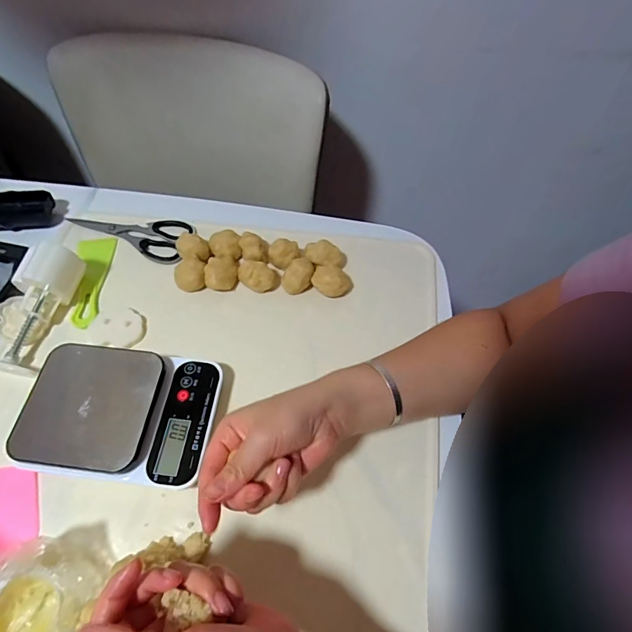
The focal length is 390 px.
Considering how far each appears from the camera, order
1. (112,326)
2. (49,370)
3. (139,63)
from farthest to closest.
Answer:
(139,63), (112,326), (49,370)

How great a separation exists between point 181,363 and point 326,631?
276mm

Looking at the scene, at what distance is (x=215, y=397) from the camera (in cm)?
38.3

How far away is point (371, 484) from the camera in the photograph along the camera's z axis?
36.3 centimetres

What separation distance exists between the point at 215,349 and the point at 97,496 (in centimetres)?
18.7

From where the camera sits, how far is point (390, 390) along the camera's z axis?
0.330m

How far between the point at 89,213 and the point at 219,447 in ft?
1.386

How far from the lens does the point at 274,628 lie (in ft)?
0.716

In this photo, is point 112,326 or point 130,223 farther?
point 130,223

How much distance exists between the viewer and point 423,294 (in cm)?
49.4

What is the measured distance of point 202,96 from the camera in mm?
583

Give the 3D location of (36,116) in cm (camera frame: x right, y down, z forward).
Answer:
(-54.0, -37.9, 78.7)

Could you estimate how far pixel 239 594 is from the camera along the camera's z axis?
0.747ft

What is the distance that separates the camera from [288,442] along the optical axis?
27.9 centimetres

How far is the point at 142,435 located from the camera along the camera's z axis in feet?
1.153

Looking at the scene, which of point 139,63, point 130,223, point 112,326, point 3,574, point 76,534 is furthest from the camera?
point 139,63

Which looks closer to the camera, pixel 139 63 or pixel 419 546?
pixel 419 546

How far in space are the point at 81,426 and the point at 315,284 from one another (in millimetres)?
281

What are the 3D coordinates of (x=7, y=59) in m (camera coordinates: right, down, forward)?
(-0.594, -0.485, 0.793)

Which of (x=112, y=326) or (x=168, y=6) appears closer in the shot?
(x=112, y=326)

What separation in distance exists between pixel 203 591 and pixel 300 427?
12.2 centimetres

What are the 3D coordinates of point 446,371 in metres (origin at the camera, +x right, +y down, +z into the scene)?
(0.116, 0.052, 0.353)

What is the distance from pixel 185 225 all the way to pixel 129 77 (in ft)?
0.770
